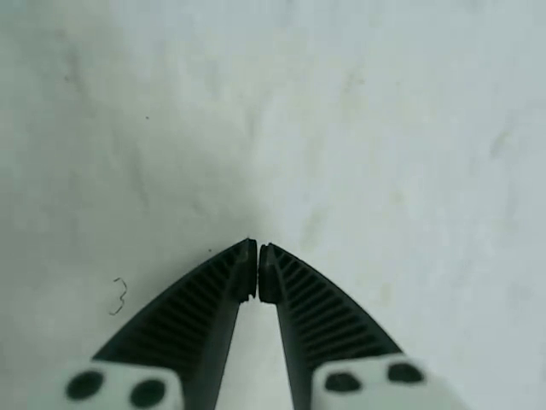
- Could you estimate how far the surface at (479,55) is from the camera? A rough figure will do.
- 141 millimetres
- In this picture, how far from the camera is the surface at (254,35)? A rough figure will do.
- 133 millimetres
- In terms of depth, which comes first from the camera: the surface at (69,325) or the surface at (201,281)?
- the surface at (201,281)
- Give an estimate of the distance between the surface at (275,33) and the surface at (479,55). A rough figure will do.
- 75 millimetres
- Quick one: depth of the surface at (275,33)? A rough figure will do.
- 133 millimetres
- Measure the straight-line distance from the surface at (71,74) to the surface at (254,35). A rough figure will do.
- 63 millimetres
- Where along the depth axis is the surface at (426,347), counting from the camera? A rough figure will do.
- 145 millimetres
